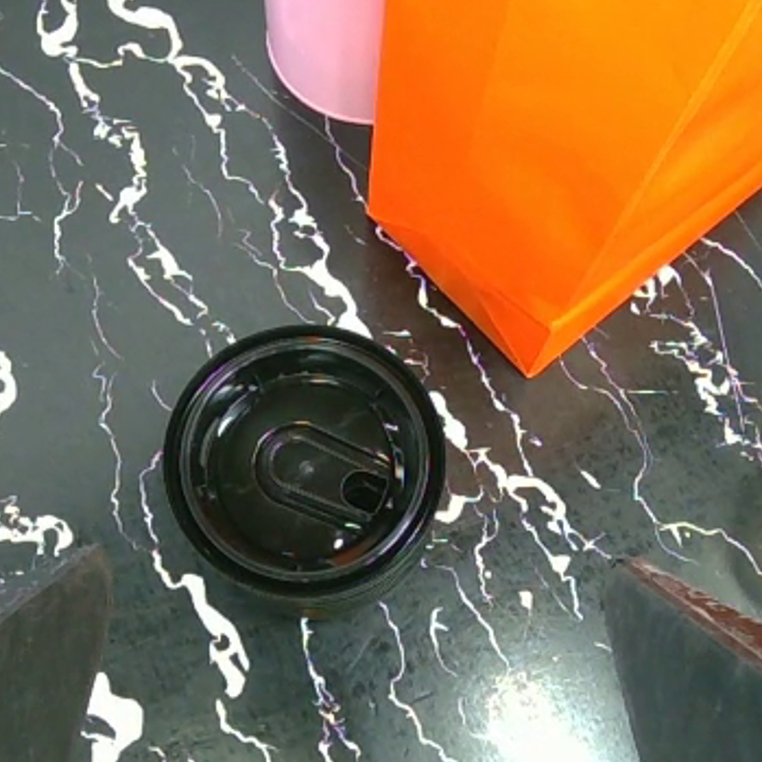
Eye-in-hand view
In this image, the depth of the orange paper bag at column 590, row 94 is roughly 23 cm.
Along the tool axis, the squat black ringed lid at column 304, row 437 sits beyond the tool tip by 11 cm.
